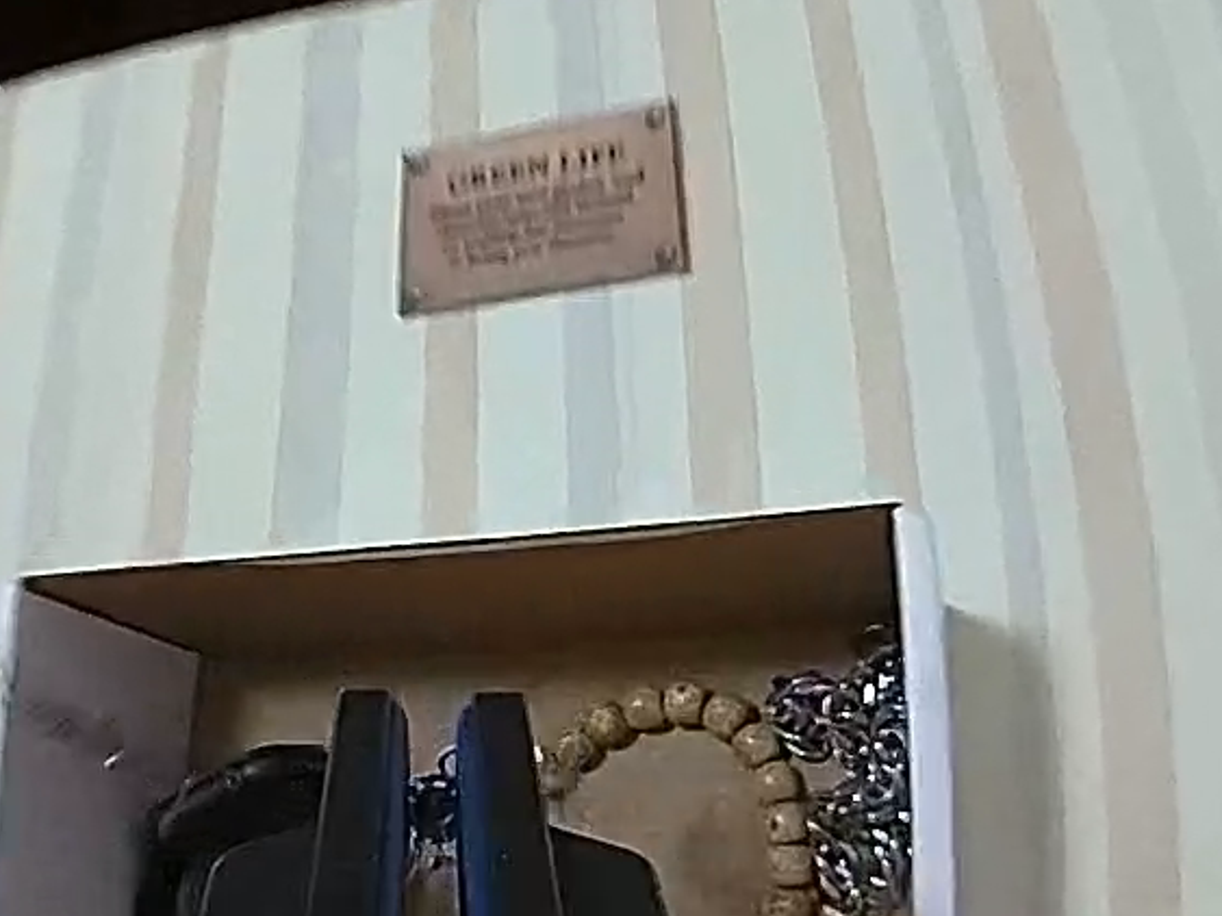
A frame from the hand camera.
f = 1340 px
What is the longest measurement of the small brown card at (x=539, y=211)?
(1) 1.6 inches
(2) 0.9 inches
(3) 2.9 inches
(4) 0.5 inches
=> (3) 2.9 inches
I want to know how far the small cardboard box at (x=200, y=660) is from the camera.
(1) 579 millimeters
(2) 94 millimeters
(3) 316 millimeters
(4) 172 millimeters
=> (3) 316 millimeters
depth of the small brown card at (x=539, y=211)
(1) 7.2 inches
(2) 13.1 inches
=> (2) 13.1 inches
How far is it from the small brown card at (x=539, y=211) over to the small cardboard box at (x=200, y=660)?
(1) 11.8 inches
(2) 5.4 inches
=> (2) 5.4 inches
